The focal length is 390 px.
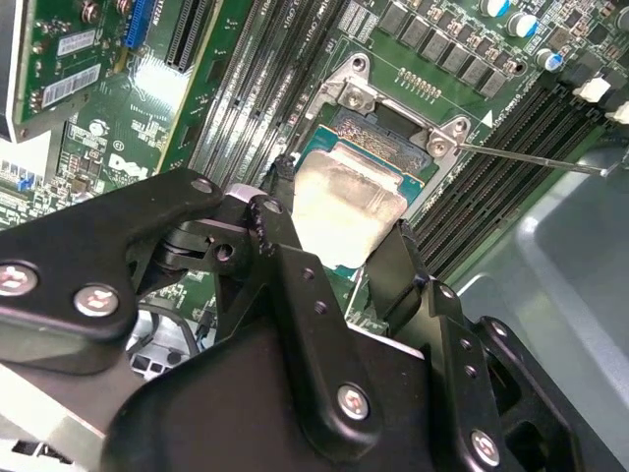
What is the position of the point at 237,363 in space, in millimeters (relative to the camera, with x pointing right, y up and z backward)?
(-13, -22, -66)

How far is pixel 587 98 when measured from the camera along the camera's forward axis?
0.155 metres

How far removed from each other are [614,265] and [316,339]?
153mm

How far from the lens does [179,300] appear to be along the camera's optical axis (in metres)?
0.250

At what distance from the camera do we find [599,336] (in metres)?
0.152

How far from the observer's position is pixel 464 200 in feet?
0.663

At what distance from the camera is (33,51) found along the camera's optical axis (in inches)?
4.00

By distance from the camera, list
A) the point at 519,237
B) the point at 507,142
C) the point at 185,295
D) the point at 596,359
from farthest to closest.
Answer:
the point at 185,295 → the point at 519,237 → the point at 507,142 → the point at 596,359

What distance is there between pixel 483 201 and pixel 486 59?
0.071 meters

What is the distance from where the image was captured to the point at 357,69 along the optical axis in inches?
6.56

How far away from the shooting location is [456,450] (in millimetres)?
64

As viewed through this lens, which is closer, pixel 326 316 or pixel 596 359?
pixel 326 316

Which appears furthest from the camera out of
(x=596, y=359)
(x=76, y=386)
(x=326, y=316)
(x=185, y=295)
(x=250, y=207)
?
(x=185, y=295)

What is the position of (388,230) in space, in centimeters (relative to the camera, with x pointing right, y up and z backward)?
(2.9, 0.1, -15.1)

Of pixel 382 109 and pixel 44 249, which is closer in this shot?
pixel 44 249

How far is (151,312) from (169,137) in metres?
0.153

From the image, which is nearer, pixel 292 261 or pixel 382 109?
pixel 292 261

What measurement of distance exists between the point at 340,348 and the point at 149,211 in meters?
0.051

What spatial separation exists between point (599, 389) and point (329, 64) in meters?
0.165

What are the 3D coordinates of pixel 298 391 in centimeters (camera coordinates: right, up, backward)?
(-0.2, -2.6, -6.4)

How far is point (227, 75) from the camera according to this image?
0.546ft

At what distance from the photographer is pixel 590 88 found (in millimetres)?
153

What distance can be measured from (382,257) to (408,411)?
0.260ft
